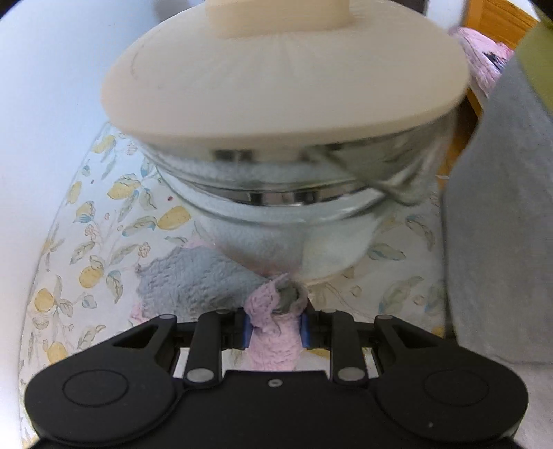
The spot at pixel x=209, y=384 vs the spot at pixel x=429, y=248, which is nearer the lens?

The spot at pixel x=209, y=384.

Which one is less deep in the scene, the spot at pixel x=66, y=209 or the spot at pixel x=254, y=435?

The spot at pixel x=254, y=435.

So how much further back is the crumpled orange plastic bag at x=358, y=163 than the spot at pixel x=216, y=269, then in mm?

Not visible.

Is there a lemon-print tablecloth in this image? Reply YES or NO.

YES.

